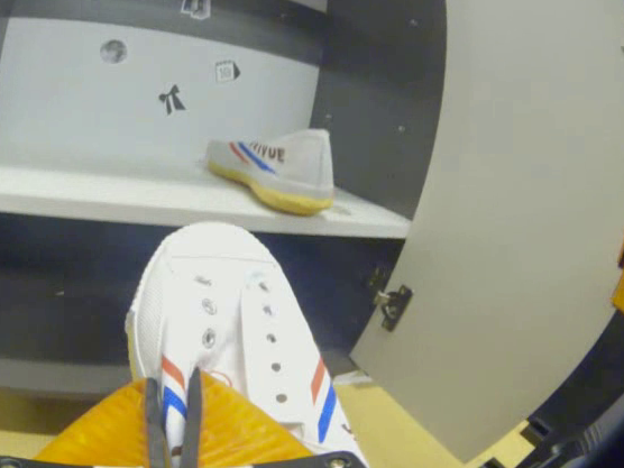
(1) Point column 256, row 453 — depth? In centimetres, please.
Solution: 8.2 cm
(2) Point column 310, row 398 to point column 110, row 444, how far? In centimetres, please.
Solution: 8.0 cm
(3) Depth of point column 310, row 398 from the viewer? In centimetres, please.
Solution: 13.3 cm
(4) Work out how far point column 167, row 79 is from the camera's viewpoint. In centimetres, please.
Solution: 38.7 cm
